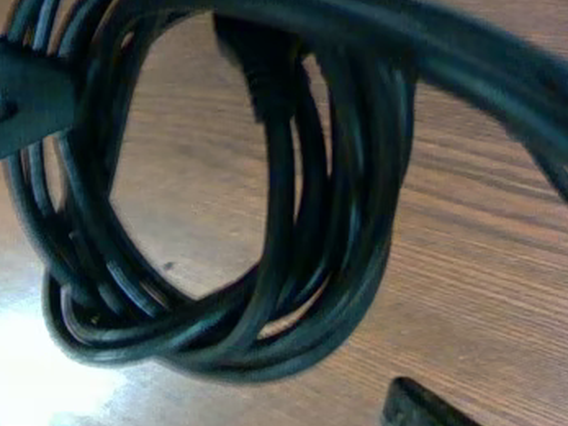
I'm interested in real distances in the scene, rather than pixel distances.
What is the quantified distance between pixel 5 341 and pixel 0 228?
82 millimetres

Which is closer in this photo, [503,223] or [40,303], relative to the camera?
[503,223]

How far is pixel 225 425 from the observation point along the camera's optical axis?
10.95 inches

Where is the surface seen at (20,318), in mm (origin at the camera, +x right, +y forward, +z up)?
(-183, 344, -74)

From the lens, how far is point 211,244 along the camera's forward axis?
0.29 meters

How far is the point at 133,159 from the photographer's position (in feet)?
1.05

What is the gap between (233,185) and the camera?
0.958 ft

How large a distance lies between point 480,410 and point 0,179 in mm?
335

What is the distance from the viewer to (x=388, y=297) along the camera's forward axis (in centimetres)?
25.5

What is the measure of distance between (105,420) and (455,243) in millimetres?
221

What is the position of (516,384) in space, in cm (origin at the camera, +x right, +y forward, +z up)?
(9.2, 23.3, -6.9)

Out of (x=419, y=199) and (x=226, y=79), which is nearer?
(x=419, y=199)

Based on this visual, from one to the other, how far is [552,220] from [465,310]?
50 mm

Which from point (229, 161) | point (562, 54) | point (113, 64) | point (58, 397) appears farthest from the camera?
point (58, 397)

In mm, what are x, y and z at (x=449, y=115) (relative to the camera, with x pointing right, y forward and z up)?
(72, 255, 44)

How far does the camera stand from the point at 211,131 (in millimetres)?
301

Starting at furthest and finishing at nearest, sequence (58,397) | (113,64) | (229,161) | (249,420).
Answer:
(58,397) → (229,161) → (249,420) → (113,64)

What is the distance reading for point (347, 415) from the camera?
10.09 inches

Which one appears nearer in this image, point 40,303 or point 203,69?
point 203,69

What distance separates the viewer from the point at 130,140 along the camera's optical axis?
323mm

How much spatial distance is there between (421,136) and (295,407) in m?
0.14

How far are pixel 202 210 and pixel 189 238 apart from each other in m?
0.02

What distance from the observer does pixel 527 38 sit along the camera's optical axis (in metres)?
0.25
